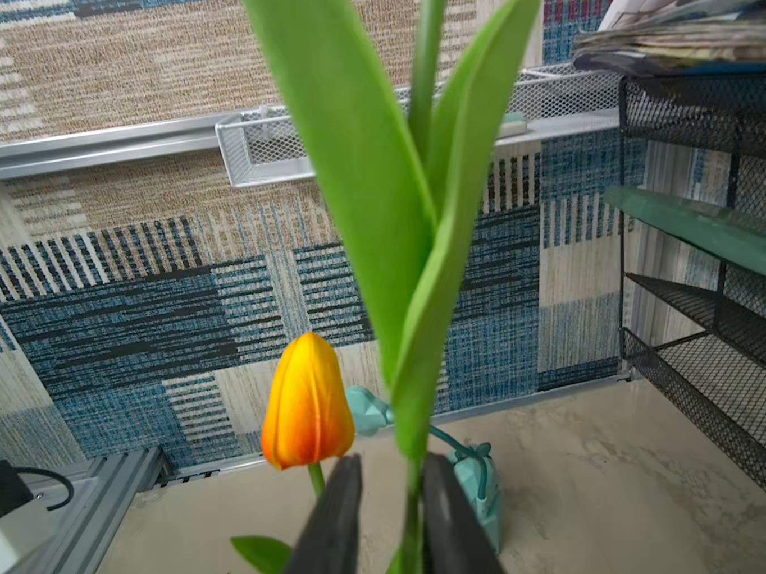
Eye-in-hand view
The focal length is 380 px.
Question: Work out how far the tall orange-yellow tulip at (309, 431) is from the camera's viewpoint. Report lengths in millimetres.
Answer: 128

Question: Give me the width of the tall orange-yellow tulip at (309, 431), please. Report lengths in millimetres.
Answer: 27

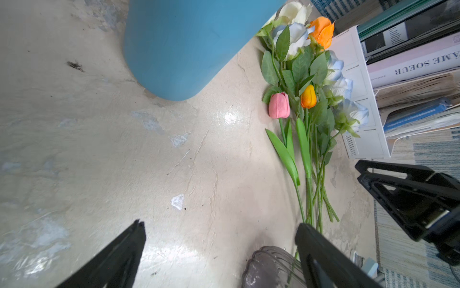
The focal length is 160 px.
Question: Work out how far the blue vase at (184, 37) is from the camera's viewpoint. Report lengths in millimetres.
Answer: 107

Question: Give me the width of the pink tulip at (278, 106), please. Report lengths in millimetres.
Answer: 34

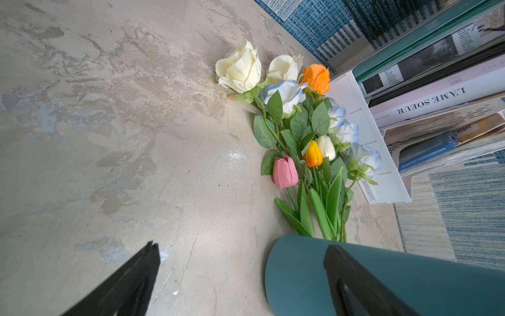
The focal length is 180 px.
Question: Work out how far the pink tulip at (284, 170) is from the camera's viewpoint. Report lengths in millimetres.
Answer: 258

